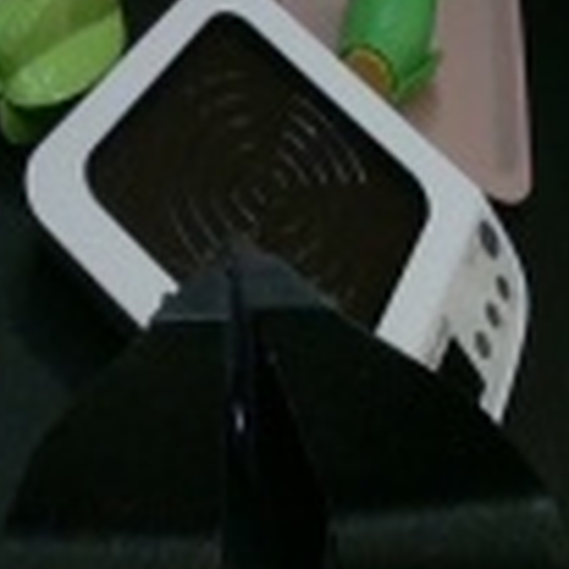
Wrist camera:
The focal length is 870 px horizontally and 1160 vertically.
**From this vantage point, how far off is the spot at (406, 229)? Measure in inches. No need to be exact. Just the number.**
14

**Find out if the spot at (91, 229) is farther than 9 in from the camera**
yes

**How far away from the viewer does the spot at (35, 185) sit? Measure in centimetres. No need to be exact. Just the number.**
30

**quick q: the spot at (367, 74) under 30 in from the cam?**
yes

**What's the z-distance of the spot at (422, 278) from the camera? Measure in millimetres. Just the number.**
354

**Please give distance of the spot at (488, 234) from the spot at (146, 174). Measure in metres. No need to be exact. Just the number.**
0.15

